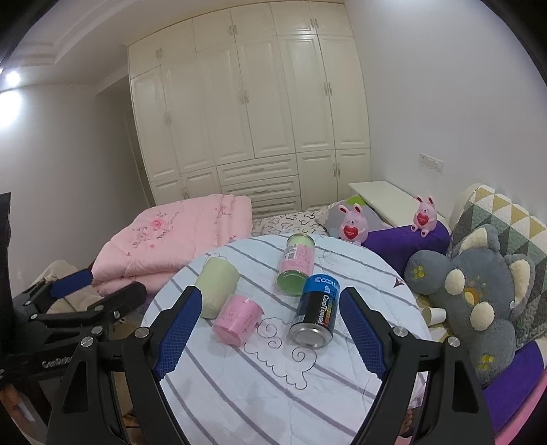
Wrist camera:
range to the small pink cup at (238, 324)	30.2 cm
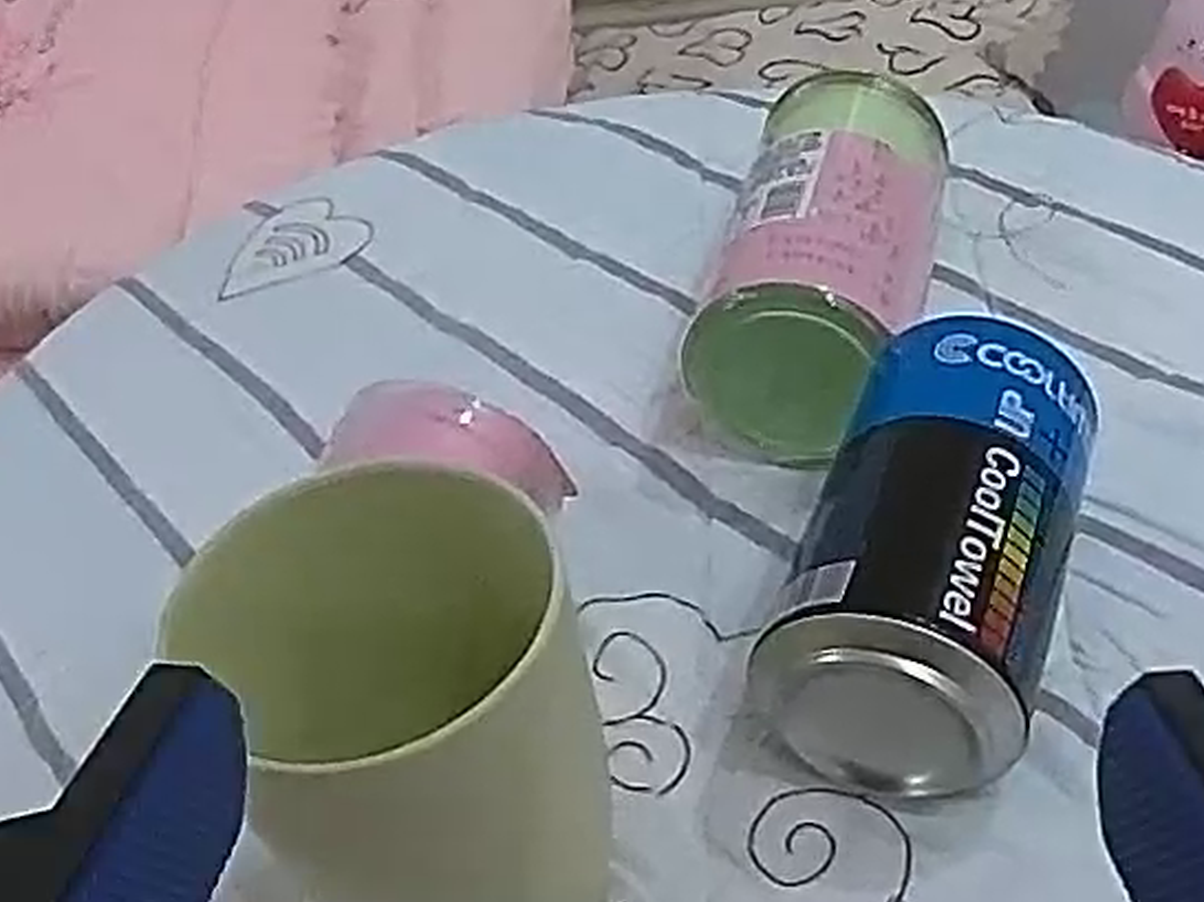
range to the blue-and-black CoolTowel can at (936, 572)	28.5 cm
